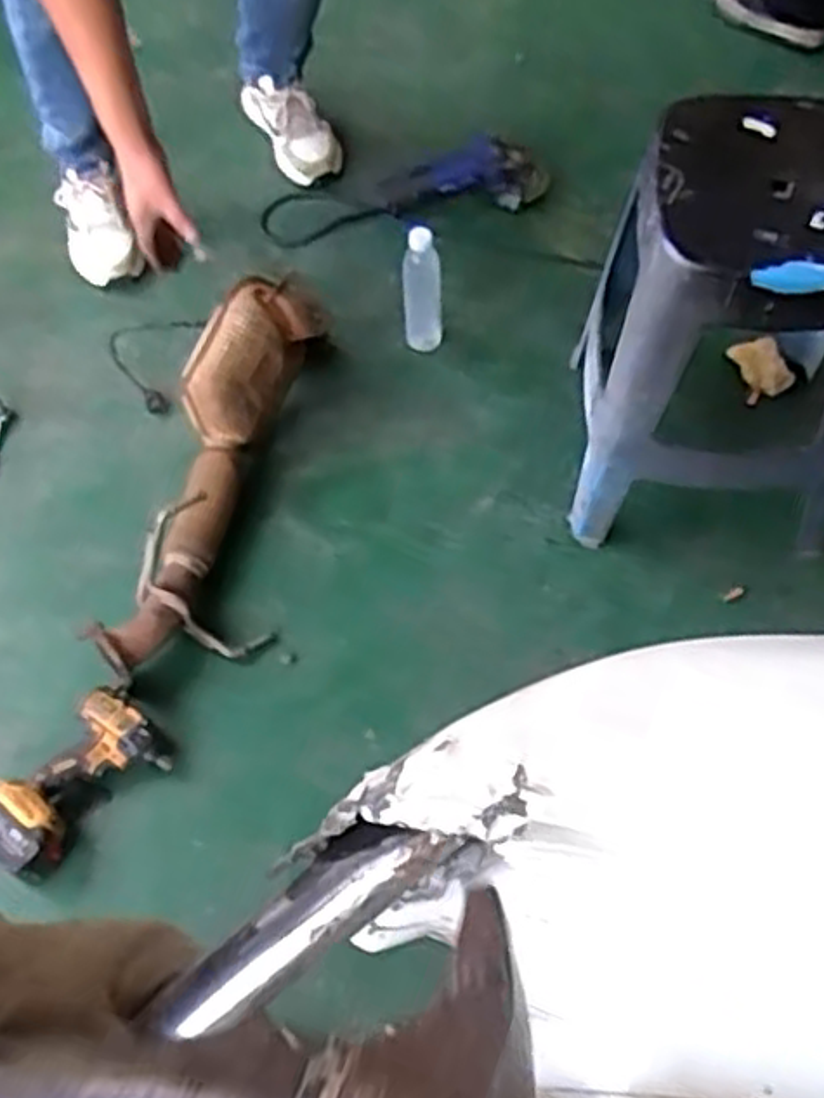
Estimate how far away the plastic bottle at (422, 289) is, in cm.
158.7
